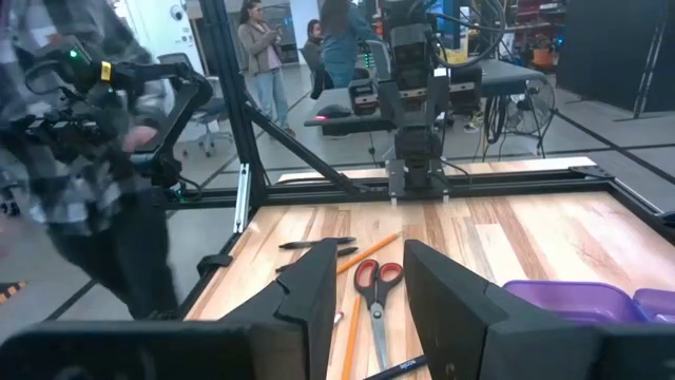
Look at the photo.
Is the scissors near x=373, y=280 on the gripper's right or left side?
right
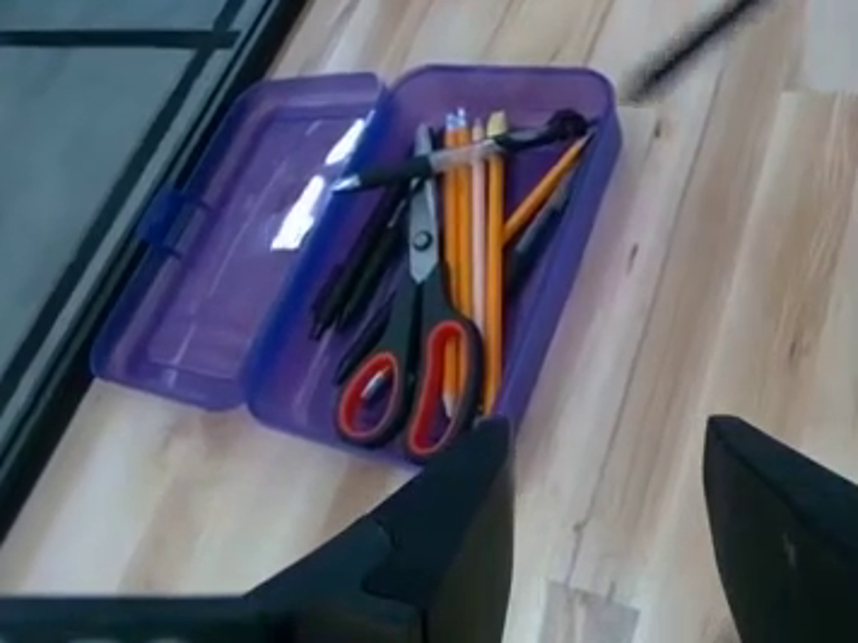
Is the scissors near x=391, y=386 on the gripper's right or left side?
left
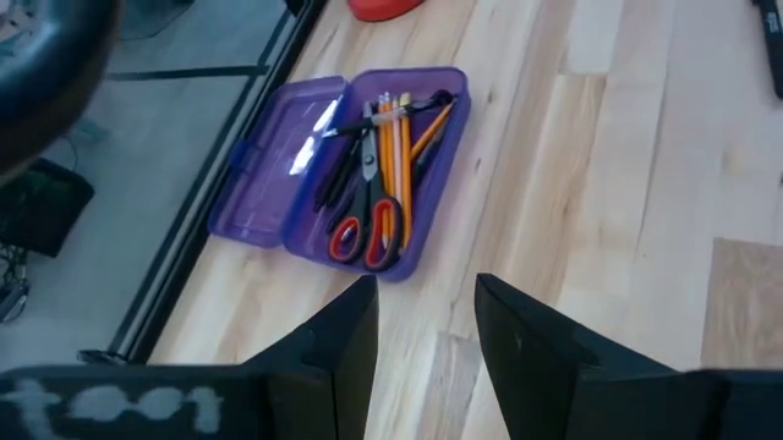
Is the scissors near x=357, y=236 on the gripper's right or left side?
left
